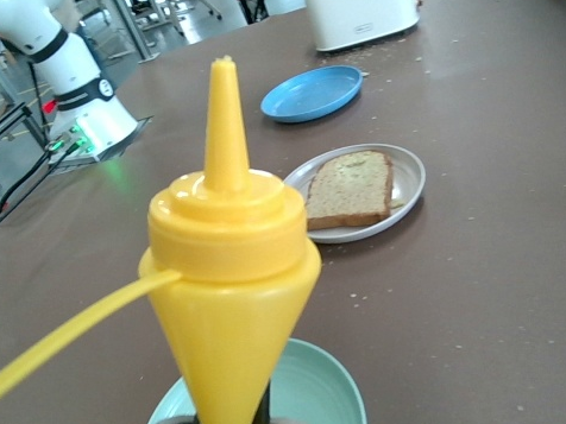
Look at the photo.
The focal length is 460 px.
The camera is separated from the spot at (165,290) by 4.0 inches.
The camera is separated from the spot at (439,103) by 29.3 inches.
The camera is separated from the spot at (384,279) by 19.2 inches.
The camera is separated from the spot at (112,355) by 20.6 inches.
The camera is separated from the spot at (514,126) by 24.9 inches.
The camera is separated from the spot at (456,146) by 25.1 inches.
